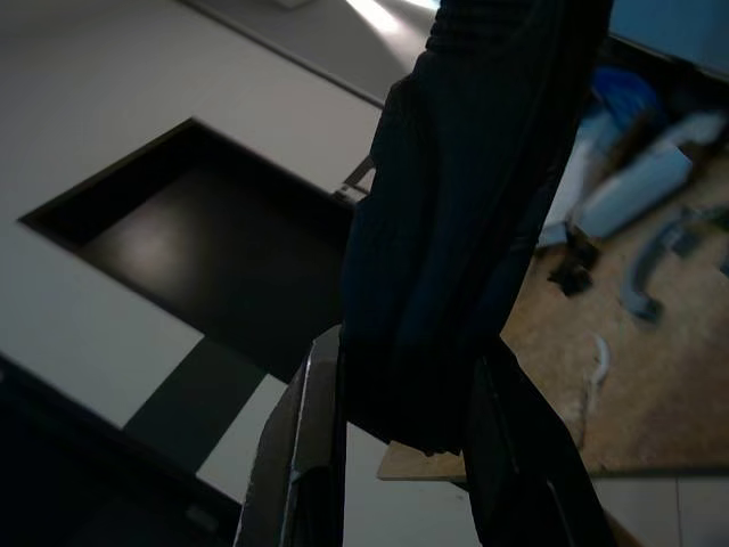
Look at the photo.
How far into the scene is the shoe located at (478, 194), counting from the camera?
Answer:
around 3.3 in
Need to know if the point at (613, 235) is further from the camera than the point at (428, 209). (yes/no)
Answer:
yes
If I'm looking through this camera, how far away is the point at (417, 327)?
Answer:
around 3.5 in
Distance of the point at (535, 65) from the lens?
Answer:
around 3.2 in
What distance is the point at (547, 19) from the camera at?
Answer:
around 3.1 in
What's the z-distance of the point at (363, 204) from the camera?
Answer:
around 3.7 in
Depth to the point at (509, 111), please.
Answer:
around 3.3 in
